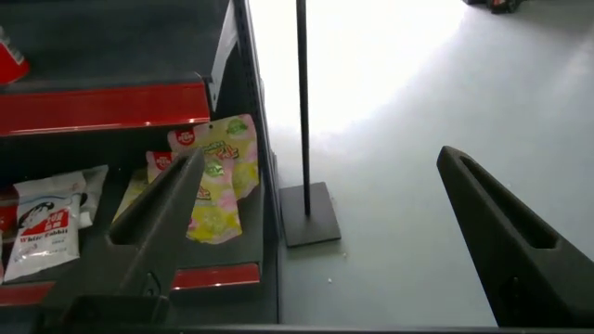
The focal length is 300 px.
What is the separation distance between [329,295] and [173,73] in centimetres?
98.5

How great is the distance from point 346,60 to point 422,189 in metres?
1.051

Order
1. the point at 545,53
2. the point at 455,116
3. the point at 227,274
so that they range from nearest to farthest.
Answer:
1. the point at 227,274
2. the point at 455,116
3. the point at 545,53

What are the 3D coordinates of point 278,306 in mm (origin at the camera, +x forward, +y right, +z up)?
(954, -58, -428)

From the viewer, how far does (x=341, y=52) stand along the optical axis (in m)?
2.087

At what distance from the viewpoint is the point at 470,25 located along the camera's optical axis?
7.654 feet

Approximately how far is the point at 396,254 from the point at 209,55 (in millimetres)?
1087

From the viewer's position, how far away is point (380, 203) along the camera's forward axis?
1344mm

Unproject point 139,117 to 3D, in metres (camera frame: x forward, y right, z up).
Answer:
(0.313, -0.162, 0.053)

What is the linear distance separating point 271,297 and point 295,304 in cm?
15.3

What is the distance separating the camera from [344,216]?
129.8cm

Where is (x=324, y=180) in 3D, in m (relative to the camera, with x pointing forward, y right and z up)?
(1.411, 0.123, -0.055)

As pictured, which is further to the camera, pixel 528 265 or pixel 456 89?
pixel 456 89

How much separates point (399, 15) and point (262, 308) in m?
2.371

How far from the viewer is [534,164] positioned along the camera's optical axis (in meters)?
1.528

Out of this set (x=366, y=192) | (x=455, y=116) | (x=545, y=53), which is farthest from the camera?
(x=545, y=53)

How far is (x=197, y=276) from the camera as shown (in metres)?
0.624

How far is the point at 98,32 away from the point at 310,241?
3.092 ft

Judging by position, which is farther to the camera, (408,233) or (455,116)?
(455,116)

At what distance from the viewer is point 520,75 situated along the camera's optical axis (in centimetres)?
198.7

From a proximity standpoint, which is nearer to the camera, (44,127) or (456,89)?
(44,127)

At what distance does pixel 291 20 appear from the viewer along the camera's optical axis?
7.424 feet

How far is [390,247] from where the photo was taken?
121.9 centimetres
